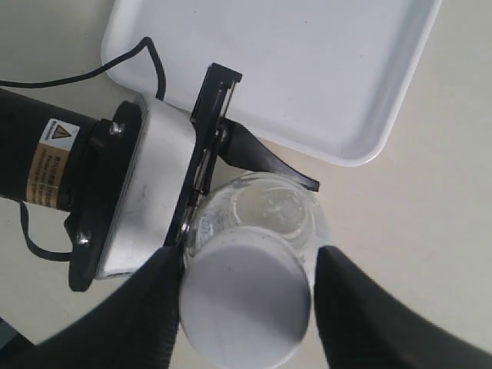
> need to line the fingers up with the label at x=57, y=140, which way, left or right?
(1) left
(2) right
(1) left
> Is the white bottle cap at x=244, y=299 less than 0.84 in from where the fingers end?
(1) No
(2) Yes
(2) Yes
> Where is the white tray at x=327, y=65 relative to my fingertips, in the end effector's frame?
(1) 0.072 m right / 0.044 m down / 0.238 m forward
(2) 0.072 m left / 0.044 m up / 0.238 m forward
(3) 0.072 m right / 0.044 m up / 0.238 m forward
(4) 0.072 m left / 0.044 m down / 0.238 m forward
(3) 0.072 m right / 0.044 m up / 0.238 m forward
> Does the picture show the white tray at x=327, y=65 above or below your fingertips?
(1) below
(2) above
(2) above
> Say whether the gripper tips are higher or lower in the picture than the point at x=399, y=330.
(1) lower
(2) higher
(2) higher
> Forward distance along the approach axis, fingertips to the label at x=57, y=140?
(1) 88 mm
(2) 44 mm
(1) 88 mm
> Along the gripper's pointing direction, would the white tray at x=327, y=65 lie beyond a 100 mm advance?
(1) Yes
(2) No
(1) Yes
